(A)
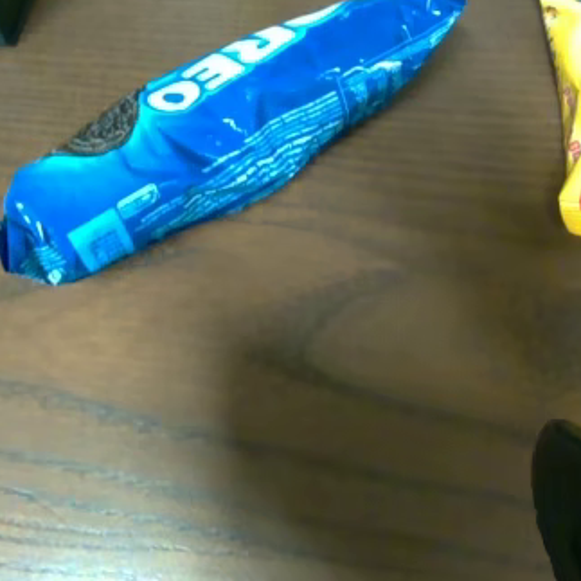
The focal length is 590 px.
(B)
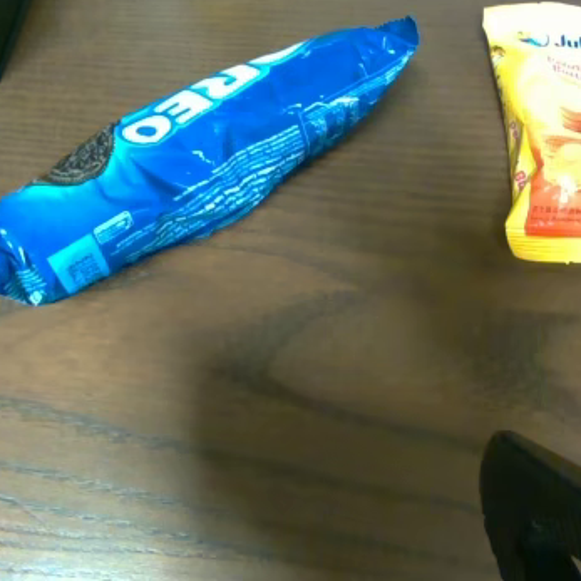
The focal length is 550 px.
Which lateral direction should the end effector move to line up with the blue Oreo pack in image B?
left
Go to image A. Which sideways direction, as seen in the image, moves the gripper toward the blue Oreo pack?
left
